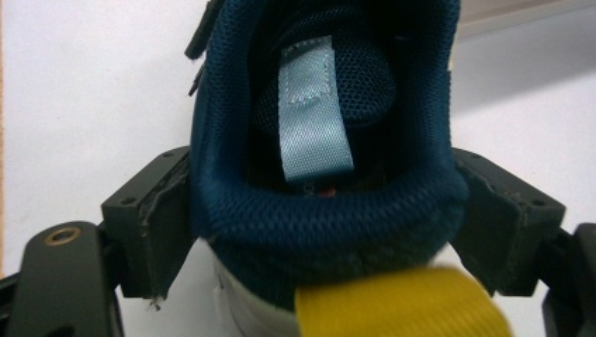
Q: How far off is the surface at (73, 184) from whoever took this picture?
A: 14.7 centimeters
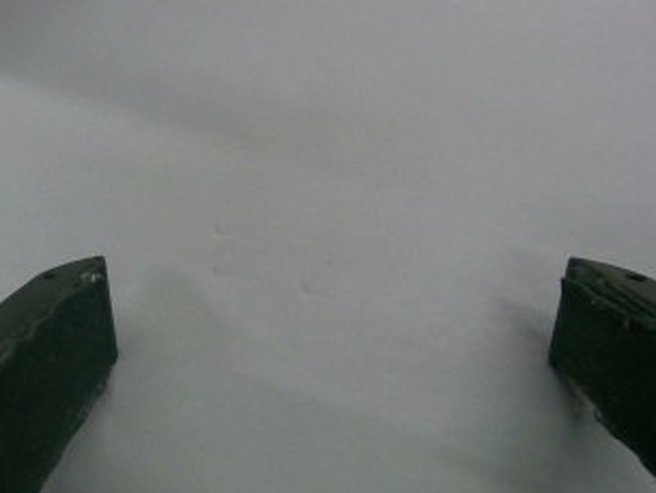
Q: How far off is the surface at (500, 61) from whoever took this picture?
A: 14.5 centimeters
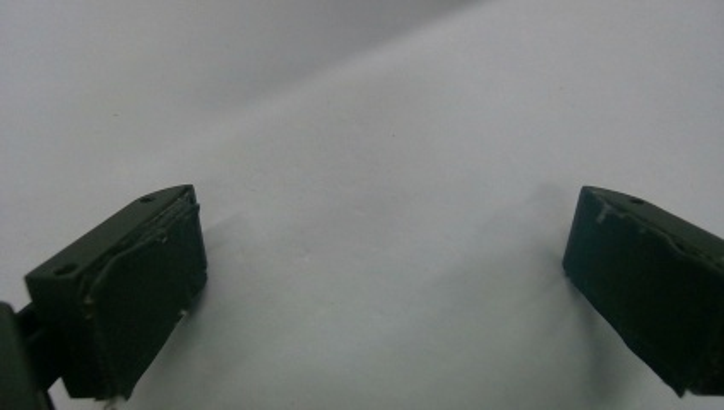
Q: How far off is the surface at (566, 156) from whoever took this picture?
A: 10.8 centimeters
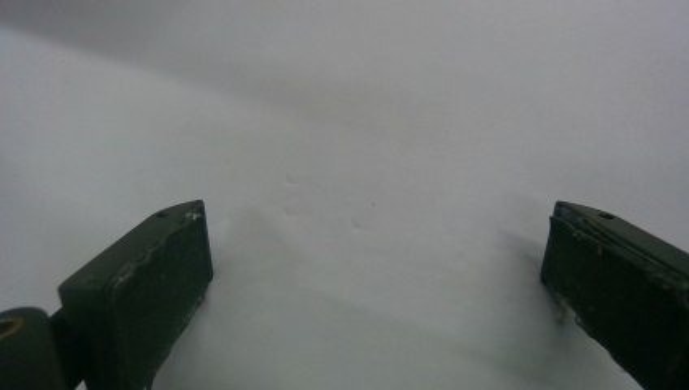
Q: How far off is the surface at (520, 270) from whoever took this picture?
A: 10.2 centimeters
